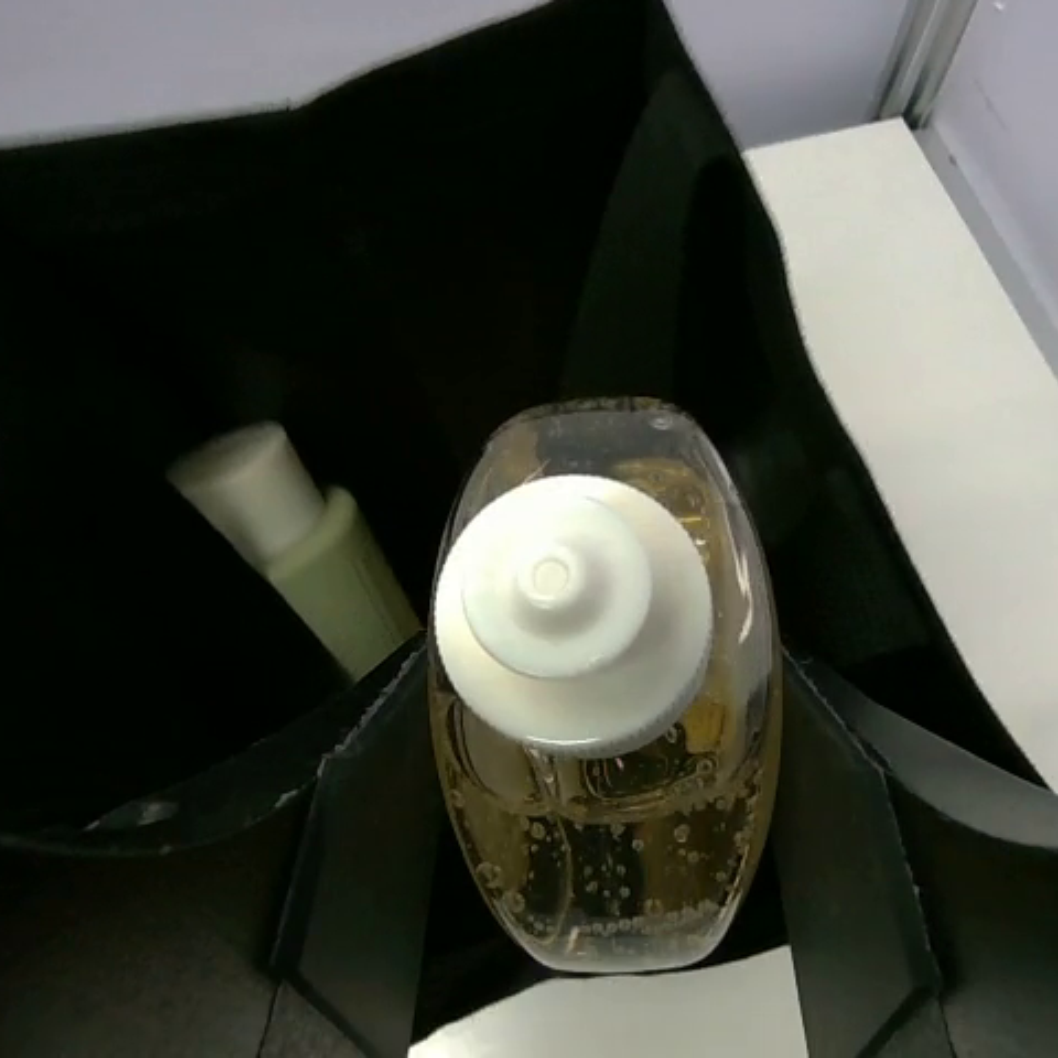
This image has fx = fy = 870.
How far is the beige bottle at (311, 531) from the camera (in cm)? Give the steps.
Physical size: about 4.3 cm
Edges: (265, 574), (349, 496)
Size in pixels = sqrt((349 - 265)^2 + (574 - 496)^2) = 115 px
Distance = focal length * physical size / size in pixels = 870 * 4.3 / 115 = 32.5 cm
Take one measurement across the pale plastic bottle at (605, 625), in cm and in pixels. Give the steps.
Physical size: about 8.3 cm
Edges: (605, 402), (605, 970)
Size in pixels = 970 - 402 = 568 px
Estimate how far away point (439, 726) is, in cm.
11.9
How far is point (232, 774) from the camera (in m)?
0.086
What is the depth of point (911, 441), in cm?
52.0
